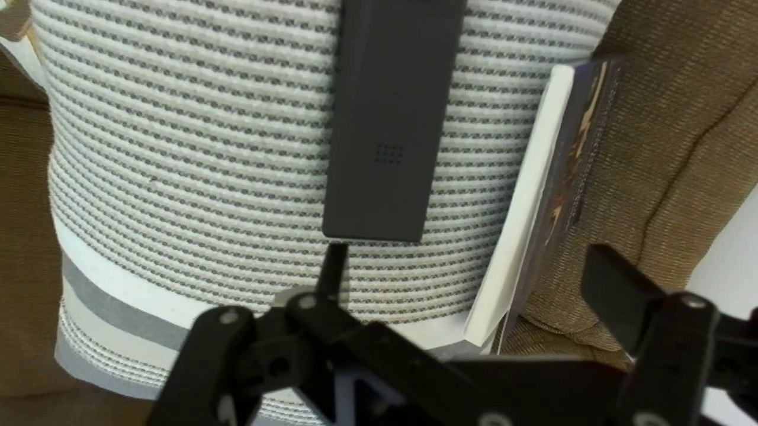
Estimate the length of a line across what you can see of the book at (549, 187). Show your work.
True span ≈ 18.4 cm
Endpoints: (498, 342), (593, 59)
Span in the image = √((593 - 498)² + (342 - 59)²) = 299 px
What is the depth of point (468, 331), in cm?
24.6
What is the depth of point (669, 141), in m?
0.373
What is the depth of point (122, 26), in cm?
16.8
